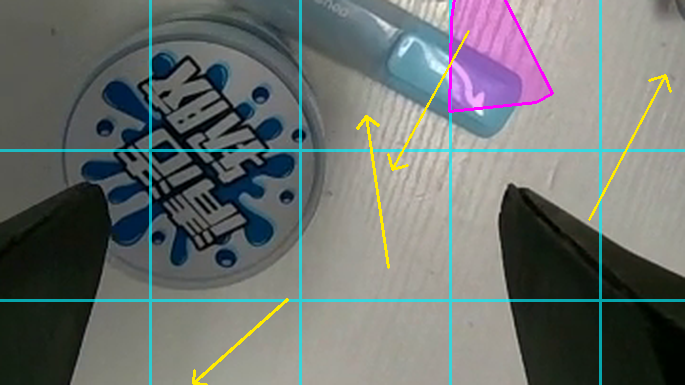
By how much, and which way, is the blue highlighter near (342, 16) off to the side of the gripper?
right by 9 mm
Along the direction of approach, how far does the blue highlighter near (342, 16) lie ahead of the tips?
86 mm
